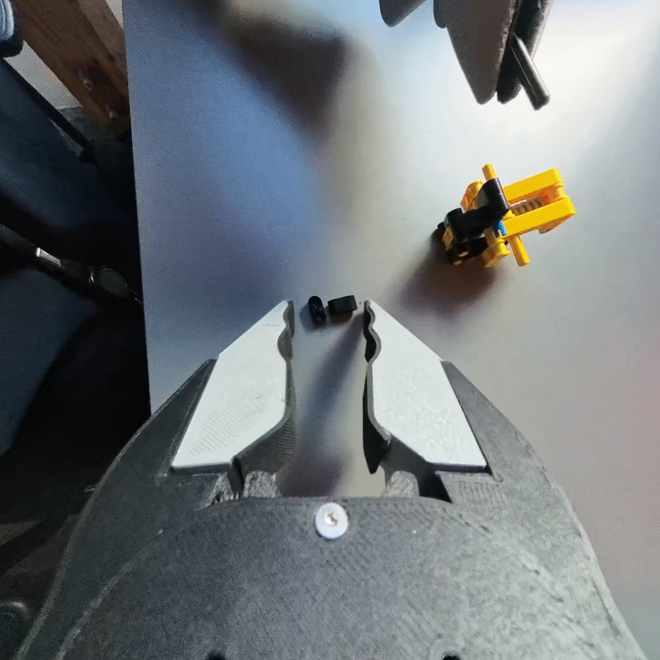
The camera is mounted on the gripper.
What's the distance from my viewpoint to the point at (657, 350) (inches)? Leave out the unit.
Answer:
6.4
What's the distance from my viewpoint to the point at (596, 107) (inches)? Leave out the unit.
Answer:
7.2
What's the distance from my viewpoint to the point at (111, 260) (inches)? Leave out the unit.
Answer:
9.1
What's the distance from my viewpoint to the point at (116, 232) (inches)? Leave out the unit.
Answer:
9.3
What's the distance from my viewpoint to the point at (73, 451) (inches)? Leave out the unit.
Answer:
9.3
